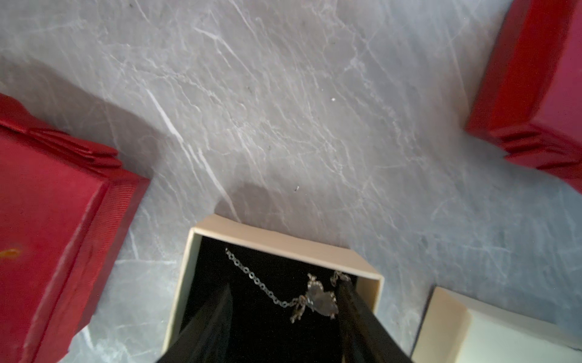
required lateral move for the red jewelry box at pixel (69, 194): left
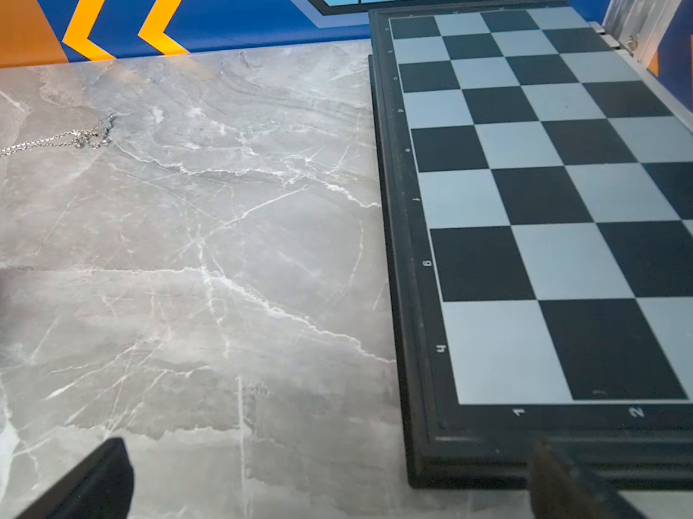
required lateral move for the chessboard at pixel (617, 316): right
